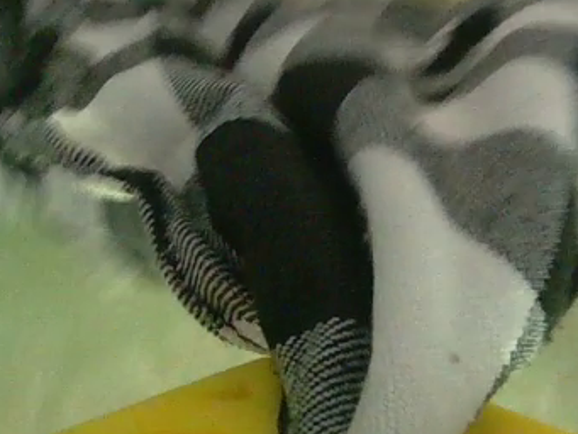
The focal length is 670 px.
Does pointing the jaws straight at the cloth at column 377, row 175 require an upward or a downward shift in the gripper camera image?
Answer: In the picture, up.
How big is the sideways gap from the hand to the cloth, and which way (cm)?
Answer: 0.7 centimeters to the right, roughly.
I want to know how far the cloth is from the camera. Use cm.
Answer: About 8.0 centimeters.
